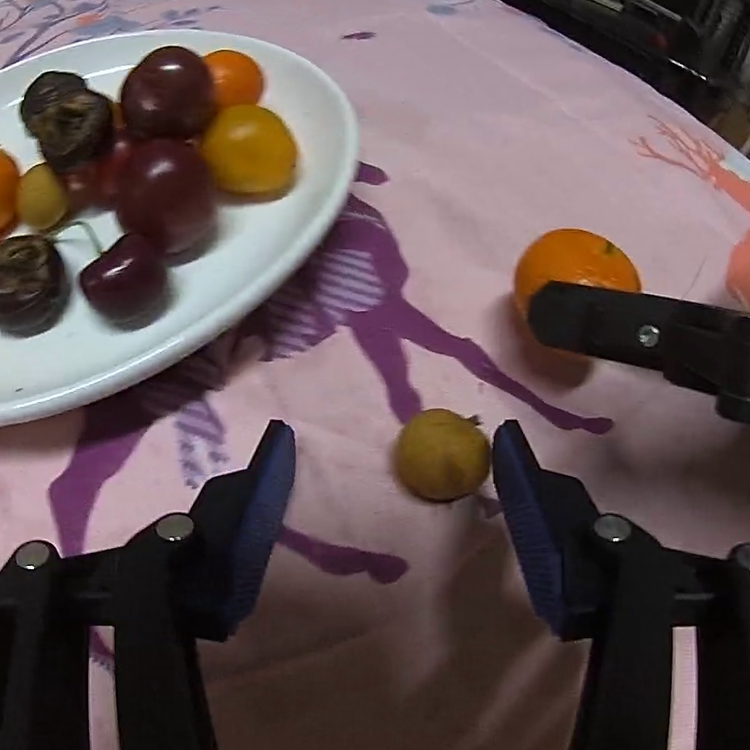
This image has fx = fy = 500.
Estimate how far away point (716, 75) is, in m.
0.827
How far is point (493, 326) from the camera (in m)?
0.180
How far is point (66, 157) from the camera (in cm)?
14.8
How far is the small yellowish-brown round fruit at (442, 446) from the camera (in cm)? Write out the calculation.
True size ≈ 2.5 cm
Edge pixels: (437, 502), (446, 409)
Size in pixels = √((446 − 437)² + (502 − 409)²) = 93 px
Distance = focal length × true size / size in pixels = 500 × 2.5 / 93 = 13.4 cm
